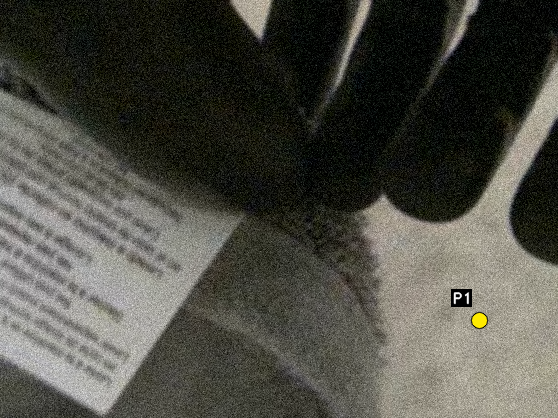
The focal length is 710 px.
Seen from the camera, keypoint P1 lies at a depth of 487mm.
